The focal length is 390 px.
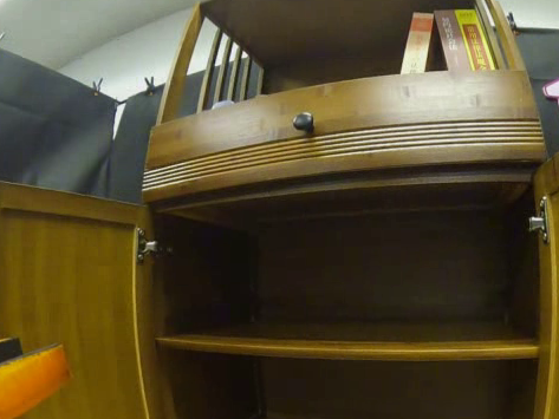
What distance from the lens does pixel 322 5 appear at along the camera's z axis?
2.660 ft

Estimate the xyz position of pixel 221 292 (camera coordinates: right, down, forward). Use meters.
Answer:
(-0.128, 0.196, 0.788)

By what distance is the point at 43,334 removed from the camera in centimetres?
40.5

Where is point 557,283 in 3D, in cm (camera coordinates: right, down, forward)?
(28.2, 7.4, 30.3)

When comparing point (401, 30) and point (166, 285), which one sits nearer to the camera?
point (166, 285)

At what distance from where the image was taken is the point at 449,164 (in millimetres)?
423

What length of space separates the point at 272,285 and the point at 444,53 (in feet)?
2.37

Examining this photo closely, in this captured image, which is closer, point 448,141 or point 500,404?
point 448,141

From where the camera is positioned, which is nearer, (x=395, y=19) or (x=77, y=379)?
(x=77, y=379)

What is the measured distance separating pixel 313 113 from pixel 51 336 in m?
0.50

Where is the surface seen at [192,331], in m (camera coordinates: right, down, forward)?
(-0.172, 0.251, 0.667)

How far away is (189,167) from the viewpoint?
1.933ft

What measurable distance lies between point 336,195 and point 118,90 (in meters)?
1.67

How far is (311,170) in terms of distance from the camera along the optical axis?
1.628ft

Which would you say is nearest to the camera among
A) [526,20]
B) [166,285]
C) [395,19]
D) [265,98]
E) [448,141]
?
[448,141]

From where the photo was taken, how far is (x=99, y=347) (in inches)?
18.98

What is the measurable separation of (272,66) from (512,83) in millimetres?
862

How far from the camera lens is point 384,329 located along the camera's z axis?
0.58 m

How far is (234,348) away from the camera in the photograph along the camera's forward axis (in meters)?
0.51

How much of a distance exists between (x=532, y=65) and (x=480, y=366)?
987 millimetres

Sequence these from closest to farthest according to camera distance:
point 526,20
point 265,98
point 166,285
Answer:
1. point 265,98
2. point 166,285
3. point 526,20

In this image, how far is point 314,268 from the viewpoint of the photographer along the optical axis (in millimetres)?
904

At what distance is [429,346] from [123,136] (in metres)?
1.57
